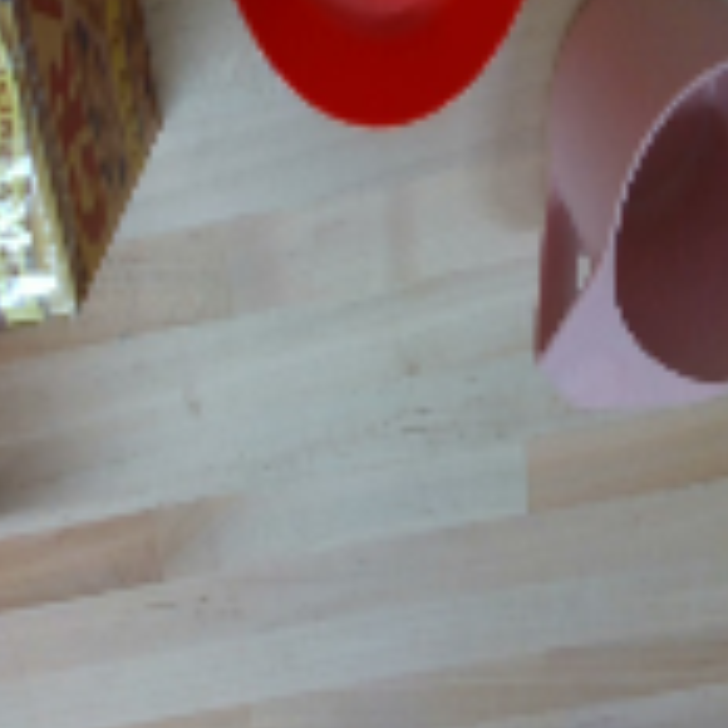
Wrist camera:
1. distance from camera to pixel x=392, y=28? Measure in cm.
30.1 cm.
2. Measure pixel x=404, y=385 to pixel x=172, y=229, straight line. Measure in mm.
118 mm.
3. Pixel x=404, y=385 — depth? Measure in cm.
36.6 cm.
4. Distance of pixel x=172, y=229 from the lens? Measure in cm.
33.5 cm.
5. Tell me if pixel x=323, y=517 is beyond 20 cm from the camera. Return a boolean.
True
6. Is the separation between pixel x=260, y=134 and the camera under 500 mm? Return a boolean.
True
